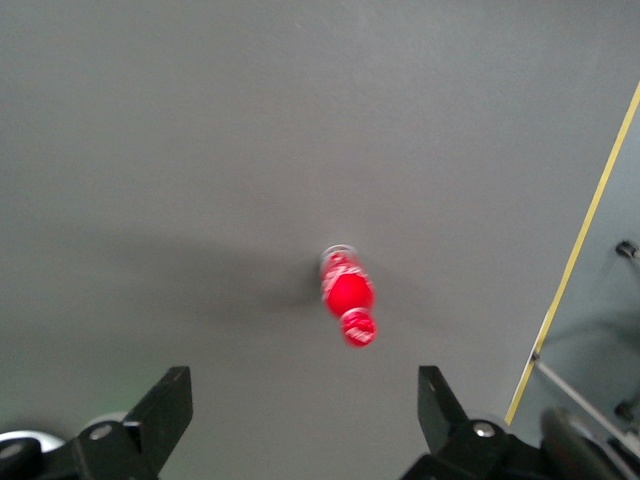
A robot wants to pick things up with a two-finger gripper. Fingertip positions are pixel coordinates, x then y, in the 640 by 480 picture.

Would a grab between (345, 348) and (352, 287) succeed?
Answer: Yes

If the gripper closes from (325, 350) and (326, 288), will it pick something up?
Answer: No

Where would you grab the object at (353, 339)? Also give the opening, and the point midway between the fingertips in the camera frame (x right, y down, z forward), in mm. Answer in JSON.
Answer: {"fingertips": [[328, 327], [379, 309]], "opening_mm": 49, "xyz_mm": [27, 71, 349]}

